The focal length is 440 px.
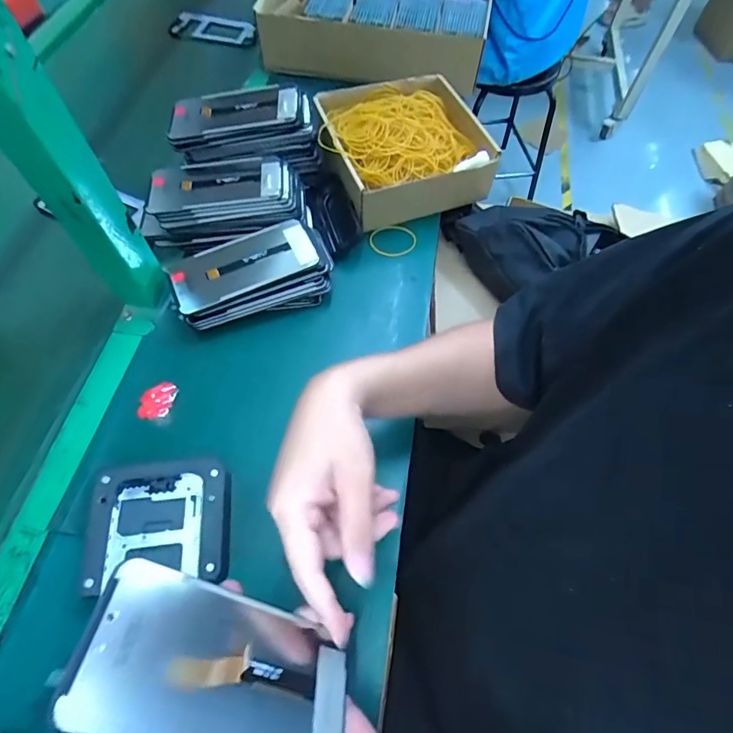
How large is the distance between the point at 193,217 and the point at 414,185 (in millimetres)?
260

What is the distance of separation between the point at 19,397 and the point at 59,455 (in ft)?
0.32

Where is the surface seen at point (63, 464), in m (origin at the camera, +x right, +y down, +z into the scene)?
(-0.286, 0.093, 0.428)

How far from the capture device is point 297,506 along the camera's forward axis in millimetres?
277

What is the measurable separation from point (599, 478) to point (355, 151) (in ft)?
1.51

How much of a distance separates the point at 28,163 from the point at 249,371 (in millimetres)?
257

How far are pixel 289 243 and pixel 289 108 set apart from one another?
0.17 m

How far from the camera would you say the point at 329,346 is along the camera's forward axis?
0.52m

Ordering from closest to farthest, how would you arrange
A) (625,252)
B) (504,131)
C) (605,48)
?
1. (625,252)
2. (504,131)
3. (605,48)

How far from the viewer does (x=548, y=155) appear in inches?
79.39

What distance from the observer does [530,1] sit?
3.495 ft

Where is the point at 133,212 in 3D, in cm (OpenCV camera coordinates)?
(-31.5, -20.8, 60.7)

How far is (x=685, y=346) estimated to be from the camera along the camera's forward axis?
0.754 feet

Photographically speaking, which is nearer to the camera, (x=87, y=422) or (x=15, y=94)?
(x=15, y=94)

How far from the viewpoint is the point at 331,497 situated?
0.29 m

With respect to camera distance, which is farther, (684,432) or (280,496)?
(280,496)

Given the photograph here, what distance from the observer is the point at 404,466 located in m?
0.46

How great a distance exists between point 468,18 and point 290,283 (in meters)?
0.62

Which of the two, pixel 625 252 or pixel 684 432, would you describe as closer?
pixel 684 432

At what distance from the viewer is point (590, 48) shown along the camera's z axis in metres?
2.01

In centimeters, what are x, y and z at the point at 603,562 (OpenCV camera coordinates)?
(13.2, 10.9, 24.4)

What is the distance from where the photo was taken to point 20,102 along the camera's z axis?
11.89 inches

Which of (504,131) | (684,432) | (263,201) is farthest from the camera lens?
(504,131)
